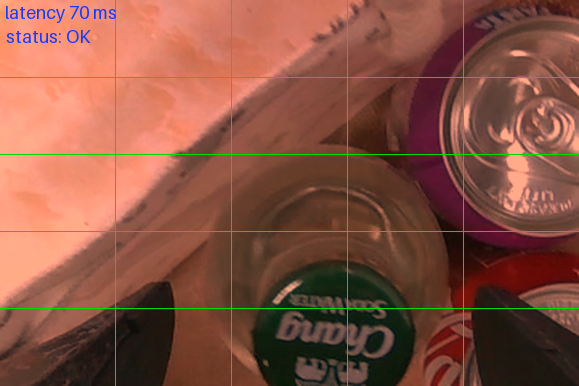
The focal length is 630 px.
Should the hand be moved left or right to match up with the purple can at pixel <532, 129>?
Hmm, right.
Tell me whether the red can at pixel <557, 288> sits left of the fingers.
no
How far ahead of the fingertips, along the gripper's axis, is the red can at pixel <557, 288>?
0.6 cm from the fingertips.
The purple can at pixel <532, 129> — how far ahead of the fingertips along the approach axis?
Roughly 3.3 cm.
